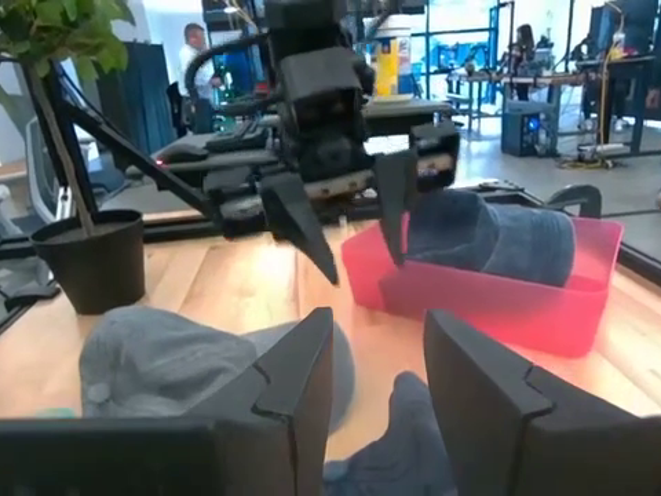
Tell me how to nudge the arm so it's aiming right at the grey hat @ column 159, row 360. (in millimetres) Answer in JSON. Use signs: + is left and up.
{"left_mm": 148, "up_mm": -138}
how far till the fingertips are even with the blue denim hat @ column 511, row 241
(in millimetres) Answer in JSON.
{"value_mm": 285}
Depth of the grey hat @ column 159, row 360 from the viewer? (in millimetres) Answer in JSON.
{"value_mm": 331}
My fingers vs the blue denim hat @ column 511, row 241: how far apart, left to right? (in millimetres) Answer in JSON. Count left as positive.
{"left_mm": -143}
